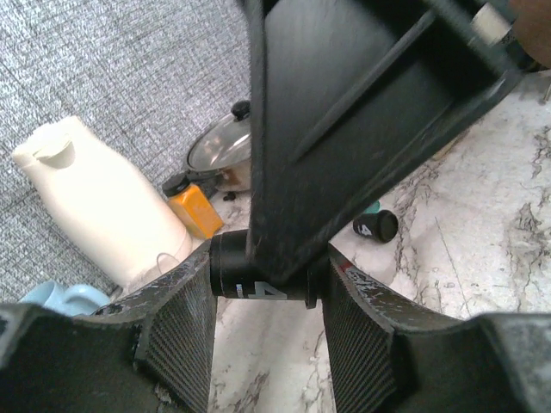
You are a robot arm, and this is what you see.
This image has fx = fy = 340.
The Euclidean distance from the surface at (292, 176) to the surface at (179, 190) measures 423mm.
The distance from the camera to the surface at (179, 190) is 493mm.
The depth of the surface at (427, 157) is 86mm.
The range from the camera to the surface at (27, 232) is 499mm.
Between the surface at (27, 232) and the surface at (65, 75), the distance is 248mm.
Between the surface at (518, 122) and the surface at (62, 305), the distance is 633mm.
